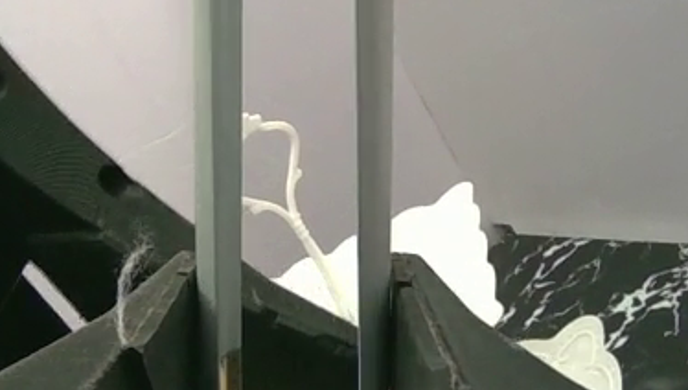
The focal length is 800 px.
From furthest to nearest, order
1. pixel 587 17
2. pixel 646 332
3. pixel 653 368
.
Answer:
1. pixel 587 17
2. pixel 646 332
3. pixel 653 368

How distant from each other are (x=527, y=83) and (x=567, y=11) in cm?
10.8

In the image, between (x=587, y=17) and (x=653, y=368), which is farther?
(x=587, y=17)

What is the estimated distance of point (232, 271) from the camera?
131 millimetres

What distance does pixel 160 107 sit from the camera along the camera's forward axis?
31.87 inches

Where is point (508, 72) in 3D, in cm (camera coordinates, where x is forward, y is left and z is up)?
(85.1, -17.6, 13.1)

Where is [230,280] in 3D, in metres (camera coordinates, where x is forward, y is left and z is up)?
(0.131, 0.019, -0.014)

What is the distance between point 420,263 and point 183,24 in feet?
2.408

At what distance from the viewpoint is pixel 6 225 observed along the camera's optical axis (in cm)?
16.2

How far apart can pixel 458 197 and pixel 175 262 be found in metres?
0.296

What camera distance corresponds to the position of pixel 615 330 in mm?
706

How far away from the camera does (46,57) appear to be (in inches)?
29.63

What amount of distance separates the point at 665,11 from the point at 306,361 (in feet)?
1.998

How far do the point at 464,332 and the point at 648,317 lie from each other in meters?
0.654

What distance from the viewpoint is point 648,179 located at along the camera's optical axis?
2.600ft

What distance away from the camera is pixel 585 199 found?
2.868ft

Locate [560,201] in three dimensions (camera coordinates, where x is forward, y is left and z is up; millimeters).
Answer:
(907, -245, -7)

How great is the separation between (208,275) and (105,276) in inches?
1.79

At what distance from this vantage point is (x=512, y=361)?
91 millimetres

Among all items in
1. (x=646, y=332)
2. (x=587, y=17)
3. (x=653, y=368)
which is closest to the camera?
(x=653, y=368)

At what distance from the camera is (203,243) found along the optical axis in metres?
0.127

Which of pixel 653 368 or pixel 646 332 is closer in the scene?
pixel 653 368
